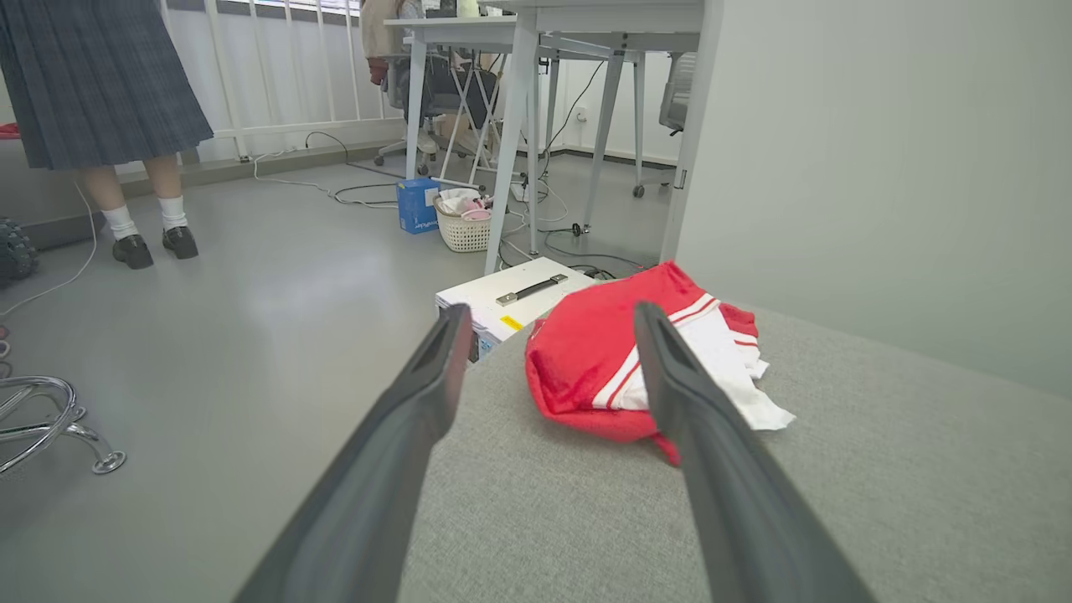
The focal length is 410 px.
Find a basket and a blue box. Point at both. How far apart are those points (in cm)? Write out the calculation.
Basket: at (466, 233), depth ≈ 143.3 cm
Blue box: at (419, 220), depth ≈ 162.0 cm
Offset across the image ≈ 23.3 cm
Depth offset = 162.0 − 143.3 = 18.7 cm
Total distance = √(offset across the image² + depth offset²) = √(23.3² + 18.7²) = 29.9 cm
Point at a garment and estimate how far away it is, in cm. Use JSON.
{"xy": [582, 361], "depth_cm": 30.9}
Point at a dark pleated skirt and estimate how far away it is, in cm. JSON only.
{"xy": [105, 107], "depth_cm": 103.0}
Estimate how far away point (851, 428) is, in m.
0.300
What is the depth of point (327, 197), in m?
2.136
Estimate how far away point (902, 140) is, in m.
0.517
